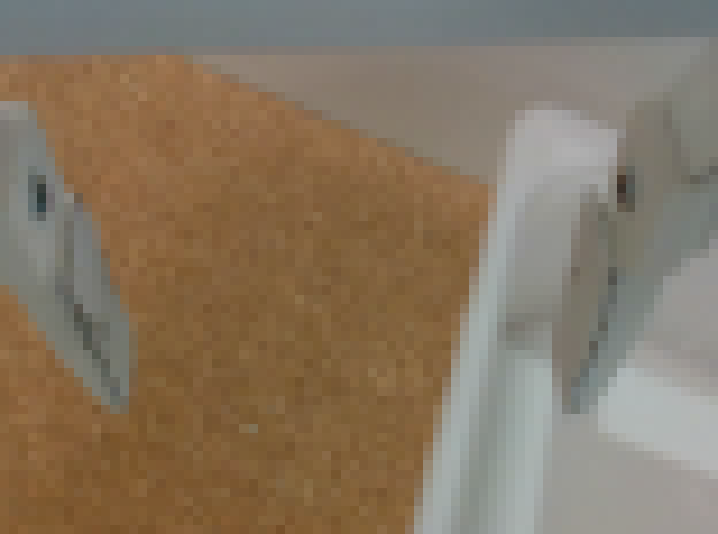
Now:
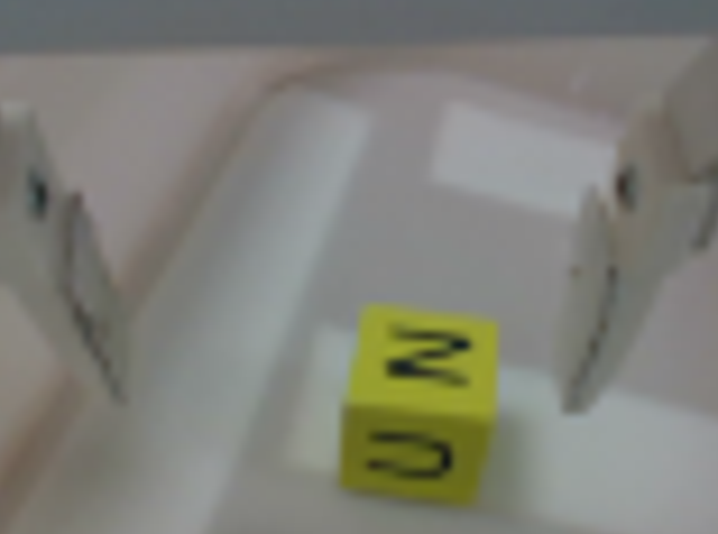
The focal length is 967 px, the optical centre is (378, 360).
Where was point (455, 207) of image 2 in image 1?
[621, 457]
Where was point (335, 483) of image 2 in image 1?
out of view
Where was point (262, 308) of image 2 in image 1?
out of view
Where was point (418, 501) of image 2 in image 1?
out of view
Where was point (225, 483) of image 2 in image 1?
out of view
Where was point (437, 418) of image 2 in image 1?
out of view
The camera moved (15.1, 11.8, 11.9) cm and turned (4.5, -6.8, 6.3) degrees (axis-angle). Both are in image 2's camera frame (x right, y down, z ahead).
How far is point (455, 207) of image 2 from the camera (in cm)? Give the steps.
In image 1: (621, 457)
Lens distortion: small
With the camera's turn undone = (621, 457) rotated by (-4.5, 6.8, -6.3) degrees = (765, 504)
Shift in x = 765 - 455 = 310 px
Pixels from centre = 765 - 378 = 387 px
Depth = (focal length * move right - pixels from centre * move ahead) / shift = (967 * 15.1 - 387 * 11.9) / 310 = (14601.7 - 4605.3) / 310 = 9996.4 / 310 = 32.2 cm
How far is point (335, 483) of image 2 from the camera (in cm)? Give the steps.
In image 1: out of view, so can't triangulate
Depth by eye ~ 24.7 cm
